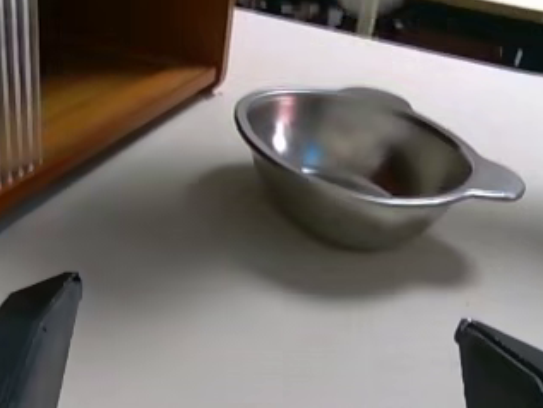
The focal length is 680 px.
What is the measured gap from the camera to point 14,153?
0.315 meters

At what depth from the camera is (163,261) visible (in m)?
0.316

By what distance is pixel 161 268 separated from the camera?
1.017 ft

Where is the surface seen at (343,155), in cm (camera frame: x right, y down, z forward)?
(4.2, -2.9, 41.3)

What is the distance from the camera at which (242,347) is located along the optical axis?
27.1 cm

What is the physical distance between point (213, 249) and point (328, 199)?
2.38 inches

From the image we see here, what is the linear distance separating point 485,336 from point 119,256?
0.233 metres

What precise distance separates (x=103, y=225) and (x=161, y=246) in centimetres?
3.3

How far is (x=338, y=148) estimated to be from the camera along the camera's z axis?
41.2 cm

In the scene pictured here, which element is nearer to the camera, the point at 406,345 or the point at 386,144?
the point at 406,345

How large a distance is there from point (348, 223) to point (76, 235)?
5.21 inches

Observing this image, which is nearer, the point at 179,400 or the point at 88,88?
the point at 179,400

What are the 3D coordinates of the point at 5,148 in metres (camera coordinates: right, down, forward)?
(-0.123, -0.026, 0.309)

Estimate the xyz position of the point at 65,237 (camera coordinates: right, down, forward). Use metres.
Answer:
(-0.099, 0.016, 0.320)

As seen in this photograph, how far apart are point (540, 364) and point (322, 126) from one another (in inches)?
12.73

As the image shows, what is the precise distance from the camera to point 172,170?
0.396 meters

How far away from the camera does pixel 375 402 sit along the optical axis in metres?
0.254

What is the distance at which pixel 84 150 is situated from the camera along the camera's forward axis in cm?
37.1

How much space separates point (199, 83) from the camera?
48.5cm

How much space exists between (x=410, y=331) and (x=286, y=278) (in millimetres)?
61

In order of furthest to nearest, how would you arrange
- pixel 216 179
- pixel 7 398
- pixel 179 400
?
pixel 216 179, pixel 179 400, pixel 7 398

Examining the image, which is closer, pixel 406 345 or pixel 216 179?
pixel 406 345

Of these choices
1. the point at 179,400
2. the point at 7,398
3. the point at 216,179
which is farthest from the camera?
the point at 216,179
